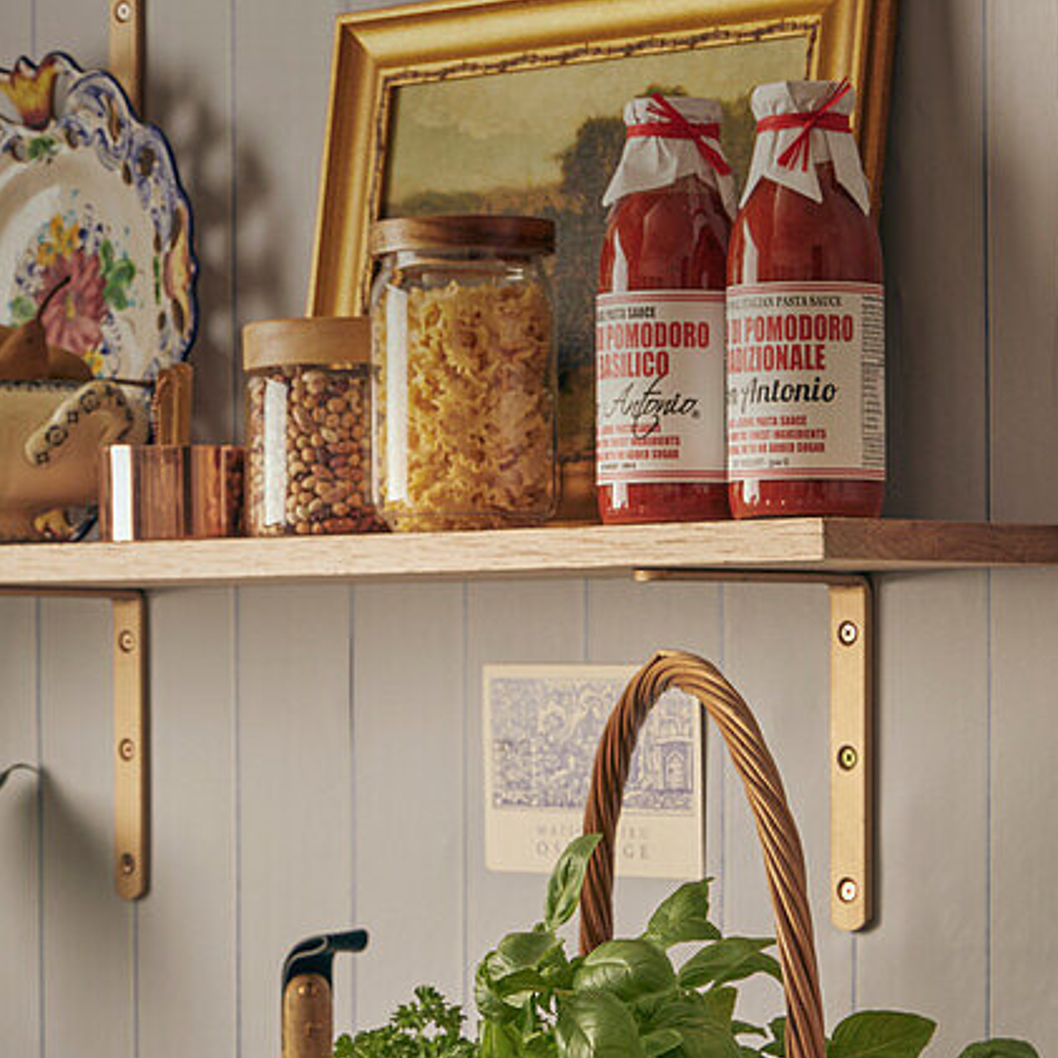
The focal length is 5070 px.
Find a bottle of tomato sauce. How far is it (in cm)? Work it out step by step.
Location: (802, 317)
Endpoints: (802, 516), (807, 79)
Apparent span = √((807 − 802)² + (516 − 79)²) = 437 px
Real span ≈ 21.0 cm
Distance = focal length × real span / apparent span = 5070 × 21.0 / 437 = 243.6 cm
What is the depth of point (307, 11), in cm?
286.2
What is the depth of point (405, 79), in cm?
277.8
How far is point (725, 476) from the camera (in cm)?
245.9
